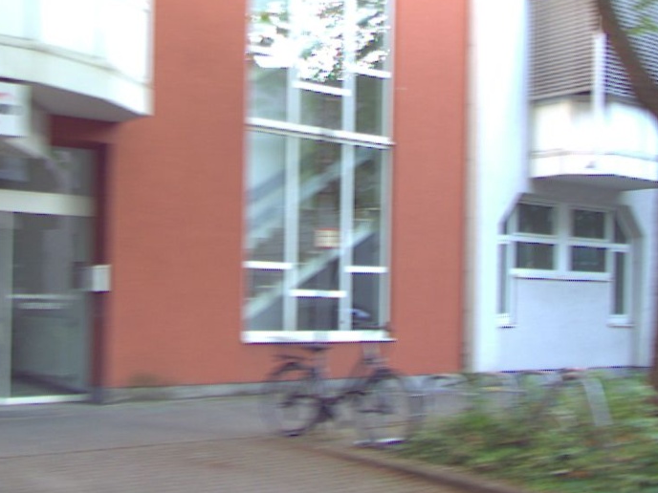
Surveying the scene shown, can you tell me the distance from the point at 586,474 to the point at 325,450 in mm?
2280

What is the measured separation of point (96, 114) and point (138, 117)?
58 cm

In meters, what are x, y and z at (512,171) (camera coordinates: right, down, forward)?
(2.95, -1.17, 16.19)

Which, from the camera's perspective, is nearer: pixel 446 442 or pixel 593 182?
pixel 446 442

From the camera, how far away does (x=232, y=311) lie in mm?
12513

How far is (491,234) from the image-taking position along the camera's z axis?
620 inches

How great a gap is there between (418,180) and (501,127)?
1932mm

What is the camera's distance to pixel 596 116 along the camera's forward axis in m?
15.9

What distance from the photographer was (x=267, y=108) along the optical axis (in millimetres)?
15299

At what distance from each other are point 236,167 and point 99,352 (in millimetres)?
3079

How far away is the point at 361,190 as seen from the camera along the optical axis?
1707 cm

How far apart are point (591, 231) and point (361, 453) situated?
10.9 metres

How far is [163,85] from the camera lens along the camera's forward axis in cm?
1184

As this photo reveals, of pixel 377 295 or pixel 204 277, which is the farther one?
pixel 377 295

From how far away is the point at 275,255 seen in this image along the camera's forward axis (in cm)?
1406

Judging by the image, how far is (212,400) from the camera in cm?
1125

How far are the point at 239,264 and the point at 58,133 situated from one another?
3046 millimetres

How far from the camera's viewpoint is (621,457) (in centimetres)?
718

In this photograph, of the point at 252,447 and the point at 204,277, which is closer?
the point at 252,447

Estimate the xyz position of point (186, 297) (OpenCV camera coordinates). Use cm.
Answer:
(-185, 64, 1201)

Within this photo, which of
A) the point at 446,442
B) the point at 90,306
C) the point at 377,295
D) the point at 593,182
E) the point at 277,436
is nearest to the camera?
the point at 446,442

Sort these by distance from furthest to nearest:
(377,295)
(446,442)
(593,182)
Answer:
(593,182), (377,295), (446,442)

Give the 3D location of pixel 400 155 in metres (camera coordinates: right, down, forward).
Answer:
(1.04, -1.33, 14.73)
